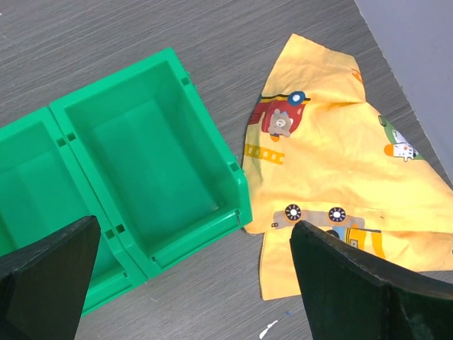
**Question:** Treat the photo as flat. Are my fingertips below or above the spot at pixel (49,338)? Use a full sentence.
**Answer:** In the photo, the fingertips are above the spot at pixel (49,338).

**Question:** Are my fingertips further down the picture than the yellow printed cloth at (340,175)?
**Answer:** Yes.

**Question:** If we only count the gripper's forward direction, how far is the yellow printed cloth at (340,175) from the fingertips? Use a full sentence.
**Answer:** The gripper's remaining advance to be level with the yellow printed cloth at (340,175) is 14.9 centimeters.

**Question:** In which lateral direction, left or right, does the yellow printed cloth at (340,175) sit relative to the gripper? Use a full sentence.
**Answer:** Measured against the claw, the yellow printed cloth at (340,175) lies right.

